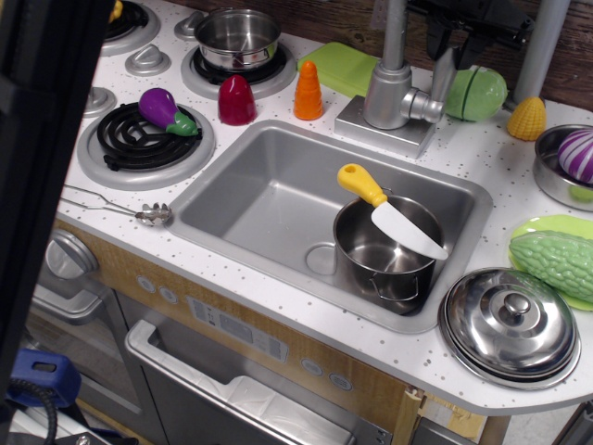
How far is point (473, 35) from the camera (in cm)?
46.9
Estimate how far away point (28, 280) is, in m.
0.185
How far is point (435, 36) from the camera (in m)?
0.491
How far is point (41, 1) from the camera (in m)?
0.149
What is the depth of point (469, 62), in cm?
50.2
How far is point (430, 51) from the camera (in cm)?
51.4
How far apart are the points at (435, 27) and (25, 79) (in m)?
0.399
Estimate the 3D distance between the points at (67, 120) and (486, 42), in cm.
39.5
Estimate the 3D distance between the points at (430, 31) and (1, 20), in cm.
39.9
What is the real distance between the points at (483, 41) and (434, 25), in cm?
4.3
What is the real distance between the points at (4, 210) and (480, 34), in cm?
41.1
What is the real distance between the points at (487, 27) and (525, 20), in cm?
2.9
